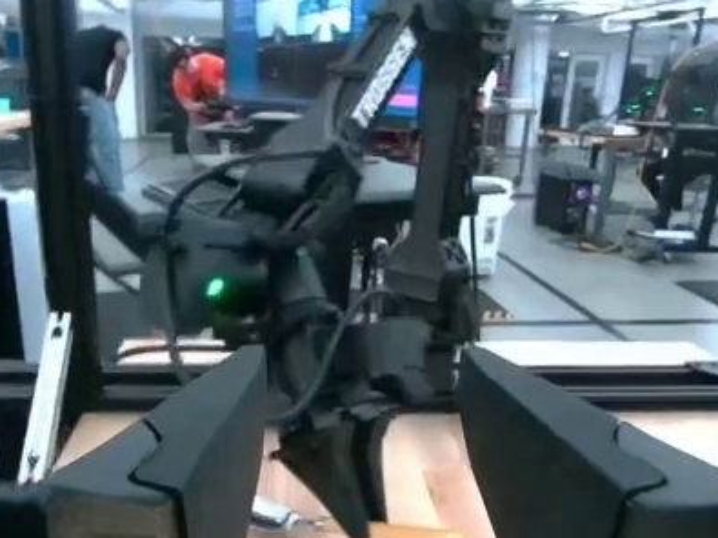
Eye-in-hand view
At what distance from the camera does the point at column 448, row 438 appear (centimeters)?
58.0 cm

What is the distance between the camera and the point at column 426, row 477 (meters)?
0.517 m

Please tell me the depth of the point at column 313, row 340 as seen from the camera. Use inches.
15.0 in

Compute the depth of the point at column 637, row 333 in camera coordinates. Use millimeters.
3134 mm

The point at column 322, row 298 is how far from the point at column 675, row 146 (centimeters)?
459.7 cm

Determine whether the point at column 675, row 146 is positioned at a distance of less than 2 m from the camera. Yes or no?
no

